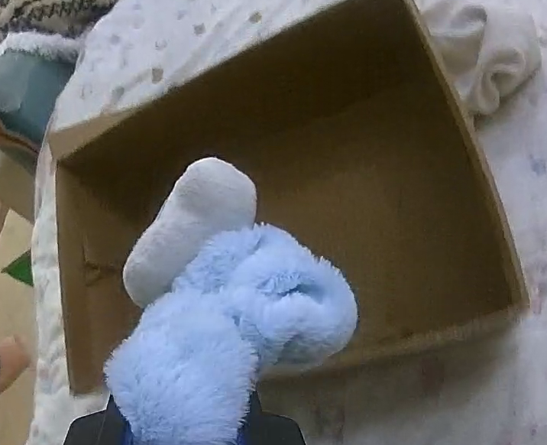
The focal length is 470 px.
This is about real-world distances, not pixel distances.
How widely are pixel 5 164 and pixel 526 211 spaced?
909 millimetres

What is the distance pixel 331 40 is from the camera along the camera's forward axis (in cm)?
27.1

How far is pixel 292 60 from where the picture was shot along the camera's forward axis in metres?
0.284

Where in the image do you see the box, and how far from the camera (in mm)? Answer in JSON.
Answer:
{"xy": [393, 240], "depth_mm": 308}

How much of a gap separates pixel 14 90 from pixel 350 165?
545mm

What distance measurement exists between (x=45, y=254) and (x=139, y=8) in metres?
0.526

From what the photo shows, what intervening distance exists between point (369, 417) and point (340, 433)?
0.068 ft

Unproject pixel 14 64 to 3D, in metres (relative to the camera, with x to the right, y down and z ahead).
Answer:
(-0.396, -0.261, 0.635)

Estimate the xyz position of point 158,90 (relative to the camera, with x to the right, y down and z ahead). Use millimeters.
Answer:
(-156, -188, 632)

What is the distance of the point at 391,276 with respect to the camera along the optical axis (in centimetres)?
30.2

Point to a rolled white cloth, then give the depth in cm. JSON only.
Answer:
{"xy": [495, 56], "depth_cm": 29.4}

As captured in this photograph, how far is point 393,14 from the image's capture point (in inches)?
9.93

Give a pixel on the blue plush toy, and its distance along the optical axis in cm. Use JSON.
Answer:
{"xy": [235, 319], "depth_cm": 12.0}

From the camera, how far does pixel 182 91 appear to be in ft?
0.960

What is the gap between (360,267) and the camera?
1.030 feet

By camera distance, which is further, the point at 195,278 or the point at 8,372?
the point at 8,372

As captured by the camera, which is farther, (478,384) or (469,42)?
(469,42)

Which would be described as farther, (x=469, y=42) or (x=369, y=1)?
(x=469, y=42)

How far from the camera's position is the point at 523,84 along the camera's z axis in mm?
322

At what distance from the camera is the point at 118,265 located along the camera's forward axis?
36.4cm
